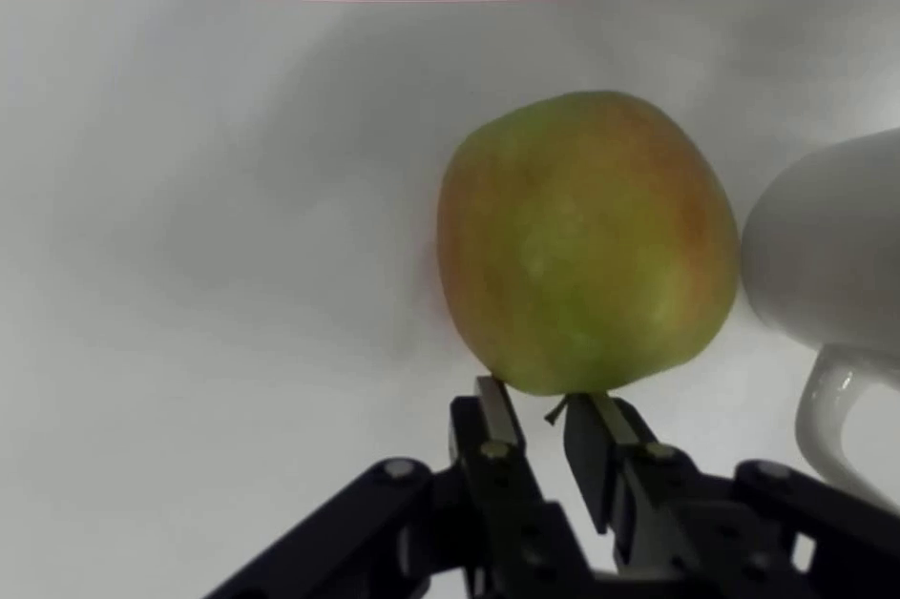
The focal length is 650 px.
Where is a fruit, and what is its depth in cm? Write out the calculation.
Position in the image: (587, 237)
Endpoints: (537, 102), (630, 382)
Size in pixels = √((630 − 537)² + (382 − 102)²) = 295 px
Physical size ≈ 6.8 cm
Distance = focal length × physical size / size in pixels = 650 × 6.8 / 295 = 15.0 cm
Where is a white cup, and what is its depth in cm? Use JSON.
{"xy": [889, 225], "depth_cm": 14.8}
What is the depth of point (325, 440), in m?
0.191
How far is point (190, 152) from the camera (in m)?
0.167
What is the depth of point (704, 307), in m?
0.147
